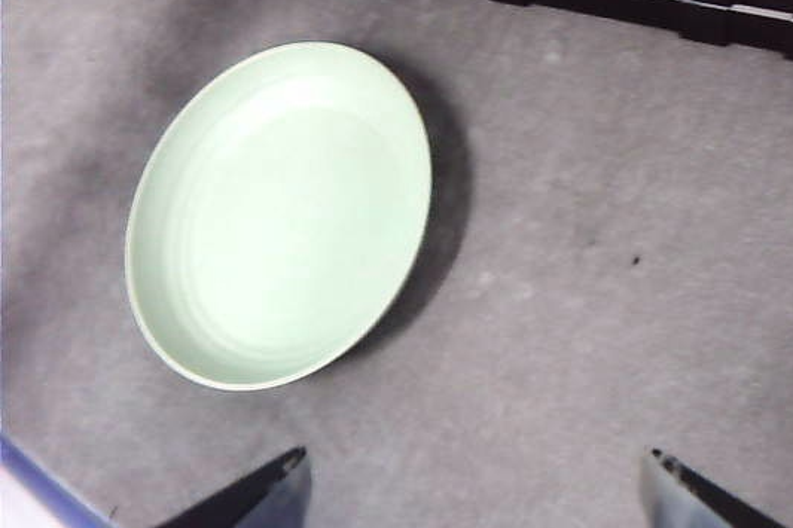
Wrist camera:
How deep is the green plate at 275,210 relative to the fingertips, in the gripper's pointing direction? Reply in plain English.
Along where the gripper points, the separation between its tips and the green plate at 275,210 is 280 millimeters.

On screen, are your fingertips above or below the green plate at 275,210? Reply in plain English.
In the picture, the fingertips are below the green plate at 275,210.

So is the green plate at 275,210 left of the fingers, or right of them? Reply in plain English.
The side of the gripper that the green plate at 275,210 is on is the left.

